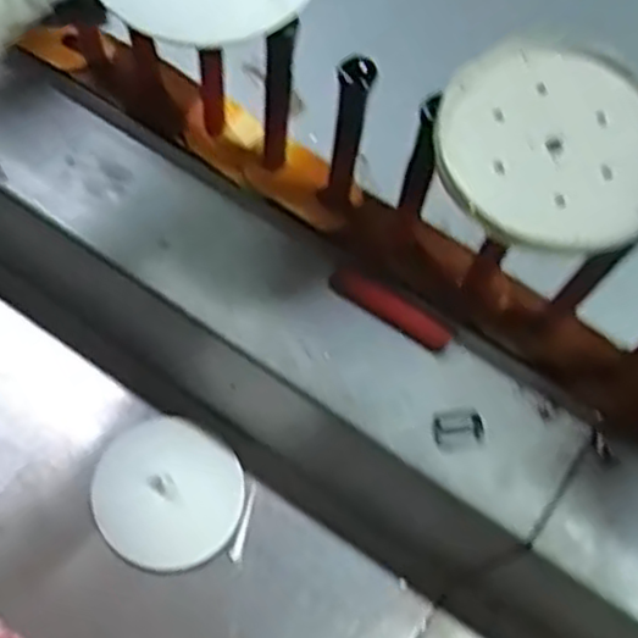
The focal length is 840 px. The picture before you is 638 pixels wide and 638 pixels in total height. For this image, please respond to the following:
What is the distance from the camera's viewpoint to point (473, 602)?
668mm

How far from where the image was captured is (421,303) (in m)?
0.572

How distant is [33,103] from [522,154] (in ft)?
1.224

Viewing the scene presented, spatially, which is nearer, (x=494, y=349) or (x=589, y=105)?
(x=589, y=105)

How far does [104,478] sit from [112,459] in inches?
0.71

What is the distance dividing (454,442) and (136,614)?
32.0cm

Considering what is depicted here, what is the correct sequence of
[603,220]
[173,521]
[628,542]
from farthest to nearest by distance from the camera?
[173,521]
[628,542]
[603,220]

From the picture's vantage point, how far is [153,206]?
0.596 metres

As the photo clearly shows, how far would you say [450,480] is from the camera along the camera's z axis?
54.3 cm

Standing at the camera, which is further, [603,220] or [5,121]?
[5,121]

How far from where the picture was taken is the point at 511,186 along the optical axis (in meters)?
0.405

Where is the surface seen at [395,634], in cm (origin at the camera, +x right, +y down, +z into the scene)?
(6.2, 25.6, 67.0)

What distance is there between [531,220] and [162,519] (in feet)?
1.322

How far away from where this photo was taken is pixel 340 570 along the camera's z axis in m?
0.695

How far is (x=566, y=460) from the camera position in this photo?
1.795 ft

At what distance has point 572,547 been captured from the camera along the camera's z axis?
52.9 cm

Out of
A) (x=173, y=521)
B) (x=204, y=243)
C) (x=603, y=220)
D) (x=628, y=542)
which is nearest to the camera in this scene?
(x=603, y=220)

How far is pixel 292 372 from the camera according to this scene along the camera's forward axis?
558 mm

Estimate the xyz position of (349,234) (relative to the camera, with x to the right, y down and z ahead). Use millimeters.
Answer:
(20, -56, 573)

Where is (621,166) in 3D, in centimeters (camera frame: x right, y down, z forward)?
(14.1, -7.1, 41.1)

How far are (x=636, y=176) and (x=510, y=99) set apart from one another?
69 millimetres

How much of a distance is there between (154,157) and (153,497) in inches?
10.50

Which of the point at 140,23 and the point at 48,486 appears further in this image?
the point at 48,486
